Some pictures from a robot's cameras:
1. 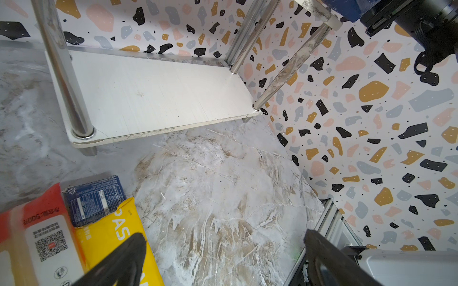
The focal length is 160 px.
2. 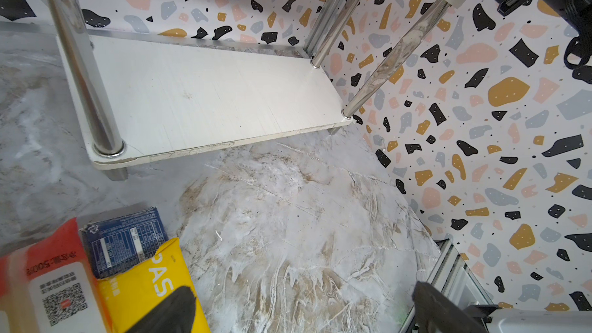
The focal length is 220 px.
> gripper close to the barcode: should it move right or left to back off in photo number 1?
right
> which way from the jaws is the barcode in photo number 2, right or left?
left
